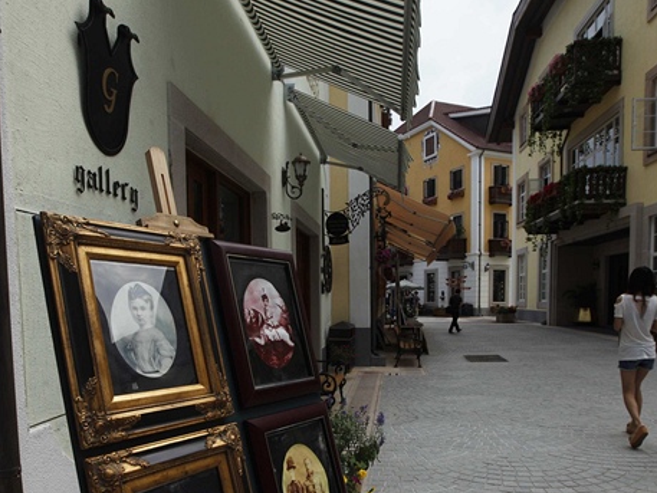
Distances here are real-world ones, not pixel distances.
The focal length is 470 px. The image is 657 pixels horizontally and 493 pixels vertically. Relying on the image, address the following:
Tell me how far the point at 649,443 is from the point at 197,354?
4.63 meters

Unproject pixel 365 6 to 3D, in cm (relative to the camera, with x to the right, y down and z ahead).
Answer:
(25, -159, 312)

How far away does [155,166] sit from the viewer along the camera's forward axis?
1587 mm

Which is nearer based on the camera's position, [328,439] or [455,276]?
[328,439]

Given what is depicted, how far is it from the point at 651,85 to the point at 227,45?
12114mm

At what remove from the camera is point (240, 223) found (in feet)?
15.2

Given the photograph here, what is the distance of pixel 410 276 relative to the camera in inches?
1391

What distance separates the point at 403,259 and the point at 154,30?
79.7ft

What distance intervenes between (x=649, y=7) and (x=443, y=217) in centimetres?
756

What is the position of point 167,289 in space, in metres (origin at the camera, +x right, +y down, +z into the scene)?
(-0.46, 0.12, 1.34)

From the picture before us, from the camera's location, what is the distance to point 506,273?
29455mm

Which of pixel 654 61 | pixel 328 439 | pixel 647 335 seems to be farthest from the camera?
pixel 654 61

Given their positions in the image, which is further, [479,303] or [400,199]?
[479,303]

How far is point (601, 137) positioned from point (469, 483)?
13.9 m

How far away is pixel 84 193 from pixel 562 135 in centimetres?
1788

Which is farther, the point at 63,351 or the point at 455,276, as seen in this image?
the point at 455,276

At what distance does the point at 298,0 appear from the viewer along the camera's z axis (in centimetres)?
336

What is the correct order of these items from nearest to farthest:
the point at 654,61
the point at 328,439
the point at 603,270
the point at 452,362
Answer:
the point at 328,439, the point at 452,362, the point at 654,61, the point at 603,270

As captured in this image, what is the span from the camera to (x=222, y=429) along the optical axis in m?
1.35

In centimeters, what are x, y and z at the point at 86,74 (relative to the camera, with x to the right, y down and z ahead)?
(-96, -69, 189)

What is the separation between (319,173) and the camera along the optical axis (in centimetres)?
846

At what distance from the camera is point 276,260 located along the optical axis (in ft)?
5.62

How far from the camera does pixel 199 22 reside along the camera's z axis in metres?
2.96
